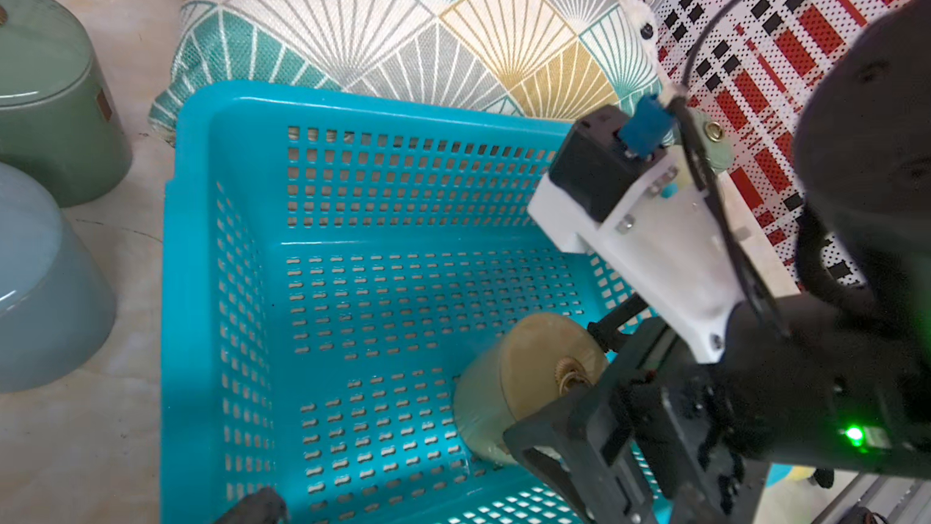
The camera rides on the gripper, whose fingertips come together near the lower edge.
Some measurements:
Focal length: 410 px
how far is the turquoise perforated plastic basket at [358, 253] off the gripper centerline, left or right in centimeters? left 8.4
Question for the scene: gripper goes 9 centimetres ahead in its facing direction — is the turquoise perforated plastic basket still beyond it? yes
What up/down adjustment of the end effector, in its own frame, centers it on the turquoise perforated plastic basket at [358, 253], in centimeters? down 3.9
